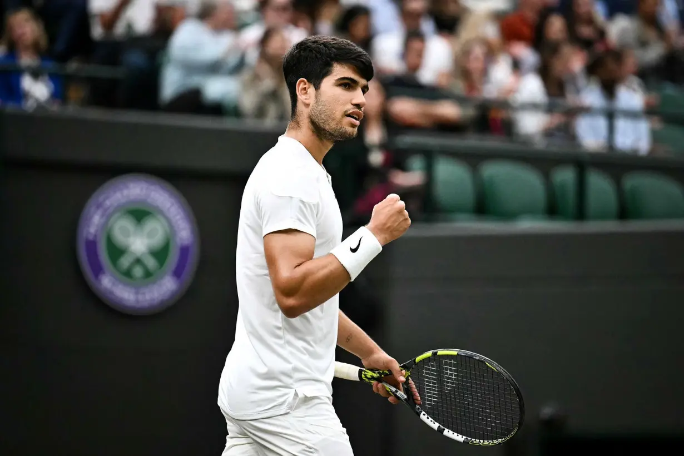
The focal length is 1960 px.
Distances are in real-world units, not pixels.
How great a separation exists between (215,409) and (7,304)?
167 cm

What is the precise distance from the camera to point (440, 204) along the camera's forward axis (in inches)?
584

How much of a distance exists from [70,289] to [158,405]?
1032mm

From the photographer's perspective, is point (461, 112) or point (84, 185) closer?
point (84, 185)

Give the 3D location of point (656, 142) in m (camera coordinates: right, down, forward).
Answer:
(3.06, -0.84, 19.06)

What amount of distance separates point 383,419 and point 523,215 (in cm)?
273

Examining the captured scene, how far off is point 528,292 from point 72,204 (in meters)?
3.51

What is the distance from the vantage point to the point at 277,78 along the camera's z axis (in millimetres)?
14047

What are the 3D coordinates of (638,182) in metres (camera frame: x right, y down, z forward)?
(2.54, -0.39, 16.73)

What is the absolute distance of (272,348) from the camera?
5.87m

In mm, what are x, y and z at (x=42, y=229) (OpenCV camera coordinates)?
(-1995, 13, 13039)

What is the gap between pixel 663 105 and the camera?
67.3 ft

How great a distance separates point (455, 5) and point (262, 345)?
13562 millimetres

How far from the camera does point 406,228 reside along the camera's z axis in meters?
5.88

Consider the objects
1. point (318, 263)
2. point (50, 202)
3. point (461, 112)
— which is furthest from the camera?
point (461, 112)

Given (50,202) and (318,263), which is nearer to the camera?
(318,263)

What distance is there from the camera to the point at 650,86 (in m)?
21.4

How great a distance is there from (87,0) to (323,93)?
368 inches

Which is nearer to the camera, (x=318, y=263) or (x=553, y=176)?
(x=318, y=263)

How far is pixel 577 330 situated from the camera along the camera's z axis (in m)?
14.6

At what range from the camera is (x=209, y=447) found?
533 inches

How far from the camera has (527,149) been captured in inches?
635

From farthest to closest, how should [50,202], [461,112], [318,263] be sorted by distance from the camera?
1. [461,112]
2. [50,202]
3. [318,263]
